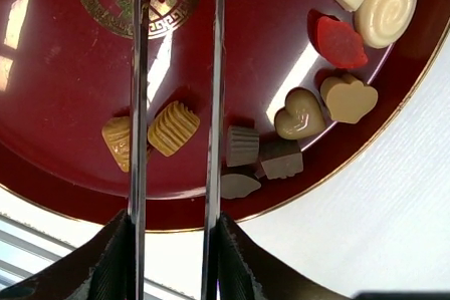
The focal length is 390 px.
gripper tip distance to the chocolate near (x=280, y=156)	3.8 inches.
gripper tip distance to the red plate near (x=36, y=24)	5.6 inches.
